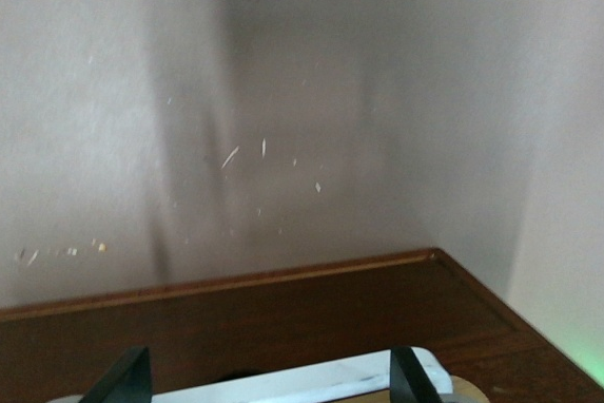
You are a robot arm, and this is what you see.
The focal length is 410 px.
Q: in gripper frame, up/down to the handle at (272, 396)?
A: 0.5 inches down.
